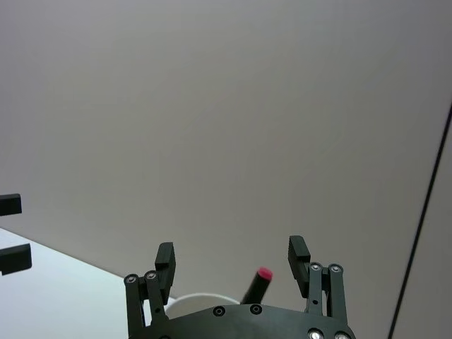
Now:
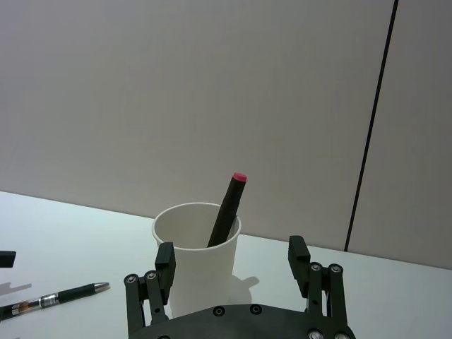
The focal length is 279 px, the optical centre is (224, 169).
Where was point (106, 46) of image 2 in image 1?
[149, 109]
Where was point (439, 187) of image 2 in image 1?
out of view
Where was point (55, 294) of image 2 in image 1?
out of view
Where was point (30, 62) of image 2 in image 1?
[75, 112]
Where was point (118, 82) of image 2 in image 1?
[152, 144]
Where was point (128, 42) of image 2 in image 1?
[172, 108]
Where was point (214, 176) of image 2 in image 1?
[233, 257]
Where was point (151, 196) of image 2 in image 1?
hidden
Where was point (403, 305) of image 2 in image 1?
out of view
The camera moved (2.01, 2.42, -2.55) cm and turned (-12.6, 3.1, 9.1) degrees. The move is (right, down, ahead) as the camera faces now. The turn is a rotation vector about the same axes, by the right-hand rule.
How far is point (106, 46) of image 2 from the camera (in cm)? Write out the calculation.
Match in image 1: (149, 109)
Lens distortion: small
With the camera's turn undone = (149, 109) rotated by (12.6, -3.1, -9.1) degrees = (112, 55)
Parallax in y = 55 - 46 = 9 px, too small to triangulate
Depth ~ 41.1 cm
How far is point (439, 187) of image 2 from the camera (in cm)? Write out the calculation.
Match in image 1: out of view, so can't triangulate
Depth ~ 35.3 cm
